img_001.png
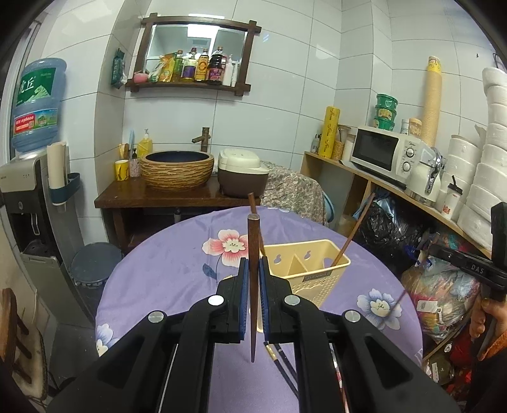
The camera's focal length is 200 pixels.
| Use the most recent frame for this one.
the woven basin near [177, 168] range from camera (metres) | 0.759 |
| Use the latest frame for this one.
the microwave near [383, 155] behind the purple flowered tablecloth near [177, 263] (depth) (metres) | 0.403 |
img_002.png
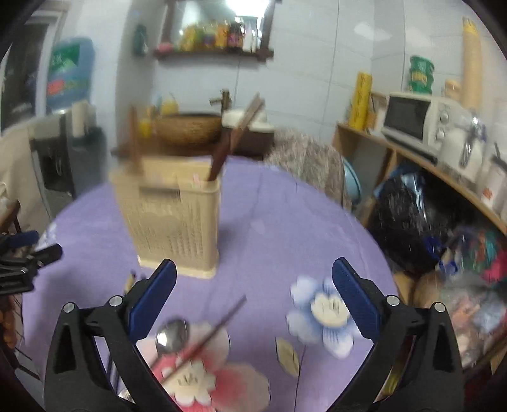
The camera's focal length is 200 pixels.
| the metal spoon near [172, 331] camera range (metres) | 0.175 |
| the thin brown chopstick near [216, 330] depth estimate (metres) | 0.205 |
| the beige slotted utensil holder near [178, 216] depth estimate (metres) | 0.214 |
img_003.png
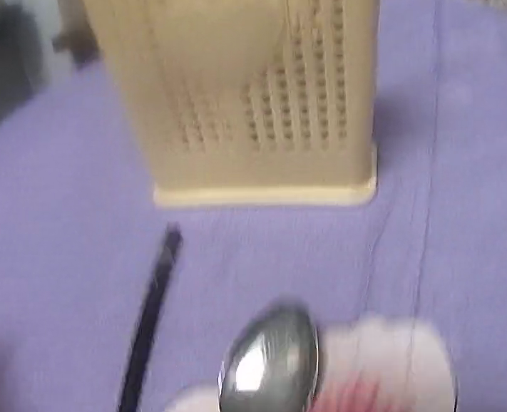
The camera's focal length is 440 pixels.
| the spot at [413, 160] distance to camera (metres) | 0.258 |
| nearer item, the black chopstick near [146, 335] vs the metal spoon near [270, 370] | metal spoon |
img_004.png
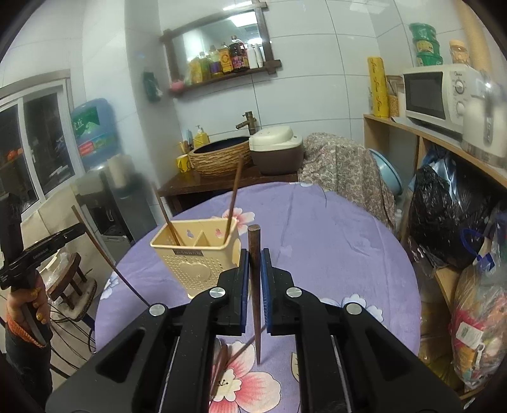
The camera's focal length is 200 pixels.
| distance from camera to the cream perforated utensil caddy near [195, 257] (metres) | 0.277 |
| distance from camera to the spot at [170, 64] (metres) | 1.029 |
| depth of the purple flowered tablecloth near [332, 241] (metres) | 0.424 |
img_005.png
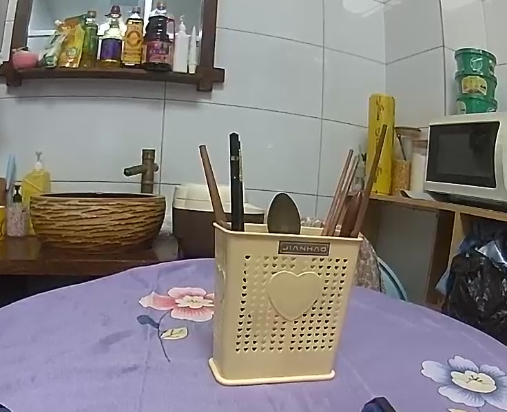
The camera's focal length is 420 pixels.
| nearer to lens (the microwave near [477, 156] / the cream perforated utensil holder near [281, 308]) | cream perforated utensil holder |
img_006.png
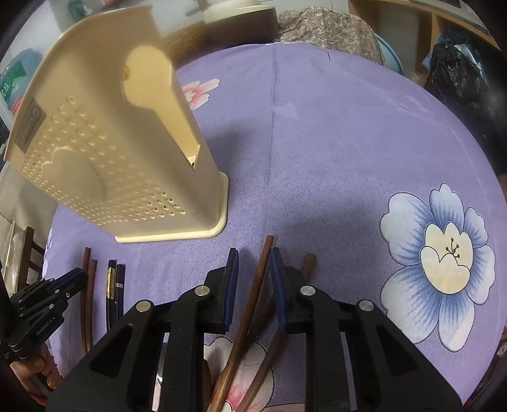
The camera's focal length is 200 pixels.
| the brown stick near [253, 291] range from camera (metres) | 0.115 |
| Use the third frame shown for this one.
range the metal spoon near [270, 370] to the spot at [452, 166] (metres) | 0.173 |
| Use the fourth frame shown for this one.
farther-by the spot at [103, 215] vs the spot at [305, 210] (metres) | 0.385 |
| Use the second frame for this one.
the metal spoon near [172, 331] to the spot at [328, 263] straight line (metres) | 0.278 |
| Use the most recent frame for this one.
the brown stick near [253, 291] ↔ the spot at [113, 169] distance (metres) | 0.107 |
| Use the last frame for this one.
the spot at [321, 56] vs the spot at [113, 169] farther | spot at [321, 56] |
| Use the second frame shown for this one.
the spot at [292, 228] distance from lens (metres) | 0.406 |
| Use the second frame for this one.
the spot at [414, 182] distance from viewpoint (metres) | 0.528 |
